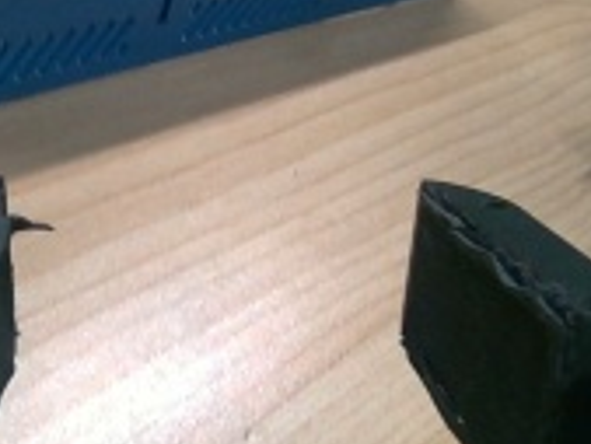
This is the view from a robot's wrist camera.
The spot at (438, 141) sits 256 millimeters from the camera.
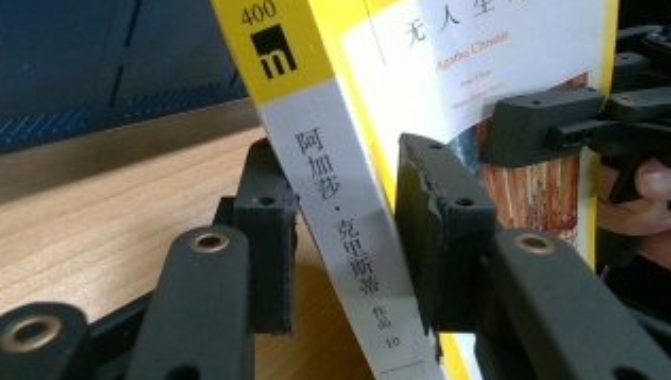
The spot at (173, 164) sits 237 millimeters from the camera.
